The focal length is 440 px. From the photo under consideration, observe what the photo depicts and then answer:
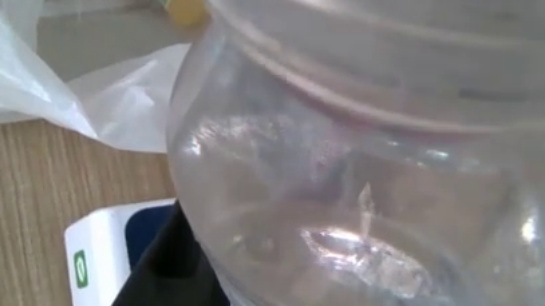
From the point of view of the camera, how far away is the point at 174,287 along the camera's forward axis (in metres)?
0.078

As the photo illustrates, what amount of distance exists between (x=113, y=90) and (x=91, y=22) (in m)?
0.111

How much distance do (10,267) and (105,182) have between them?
0.211 feet

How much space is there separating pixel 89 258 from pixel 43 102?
7.8 cm

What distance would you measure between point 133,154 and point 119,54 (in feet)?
0.212

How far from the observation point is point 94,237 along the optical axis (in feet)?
0.682

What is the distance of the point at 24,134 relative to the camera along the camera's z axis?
0.814 feet

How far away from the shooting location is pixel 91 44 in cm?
27.7

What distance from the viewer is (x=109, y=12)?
0.291m

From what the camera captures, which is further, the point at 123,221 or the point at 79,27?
the point at 79,27

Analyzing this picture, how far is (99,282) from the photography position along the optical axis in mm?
204

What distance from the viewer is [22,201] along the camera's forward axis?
0.237 metres

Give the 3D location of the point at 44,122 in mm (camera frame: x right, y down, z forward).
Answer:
(-128, -17, 256)

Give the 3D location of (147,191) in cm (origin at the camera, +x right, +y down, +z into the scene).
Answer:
(-7.6, 2.4, 27.4)

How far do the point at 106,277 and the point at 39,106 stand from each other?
8.0 centimetres

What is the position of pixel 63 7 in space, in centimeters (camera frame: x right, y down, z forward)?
(-12.6, -8.8, 27.4)

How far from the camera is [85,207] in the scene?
252 mm

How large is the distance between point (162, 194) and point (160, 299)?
0.206 meters

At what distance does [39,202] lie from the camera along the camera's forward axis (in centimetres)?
24.1
